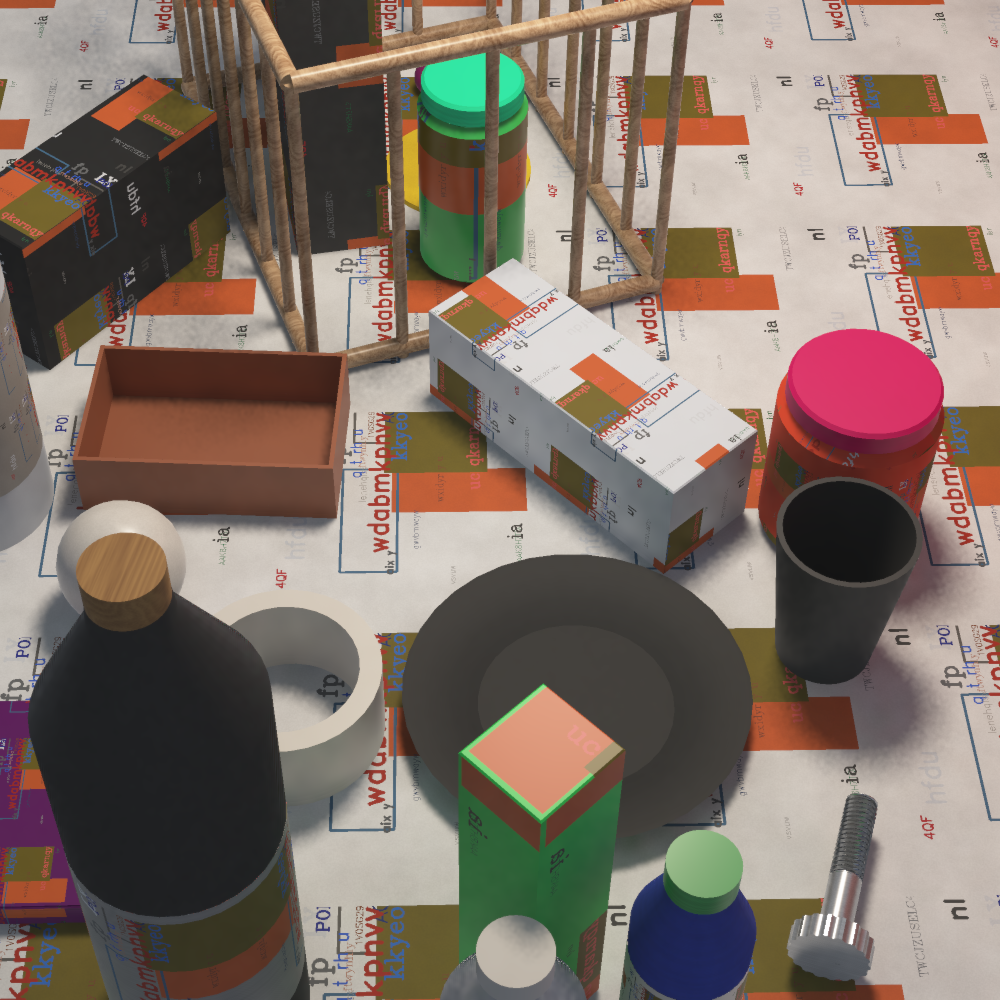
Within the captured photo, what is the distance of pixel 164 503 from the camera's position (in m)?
1.056

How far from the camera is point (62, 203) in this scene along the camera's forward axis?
1.088m

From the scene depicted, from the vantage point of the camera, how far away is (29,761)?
93.6 cm

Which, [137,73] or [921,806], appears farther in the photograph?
[137,73]

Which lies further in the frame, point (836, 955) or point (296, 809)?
point (296, 809)

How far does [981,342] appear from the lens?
3.811 ft

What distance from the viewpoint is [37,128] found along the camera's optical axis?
128.6 centimetres

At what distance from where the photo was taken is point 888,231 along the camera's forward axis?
1.228 m

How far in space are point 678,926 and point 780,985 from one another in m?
0.154

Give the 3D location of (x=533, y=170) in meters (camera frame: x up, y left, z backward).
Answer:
(0.218, -0.022, -1.264)

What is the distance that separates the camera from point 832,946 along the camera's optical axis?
85.8 centimetres

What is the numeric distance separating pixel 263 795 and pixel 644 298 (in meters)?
0.559

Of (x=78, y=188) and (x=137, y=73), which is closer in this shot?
(x=78, y=188)

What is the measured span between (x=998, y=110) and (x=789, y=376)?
17.04 inches

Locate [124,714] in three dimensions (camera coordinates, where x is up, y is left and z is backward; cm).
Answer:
(-7.3, 12.8, -65.3)

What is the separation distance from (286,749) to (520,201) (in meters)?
0.409

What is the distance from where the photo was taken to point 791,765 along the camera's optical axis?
0.958 metres
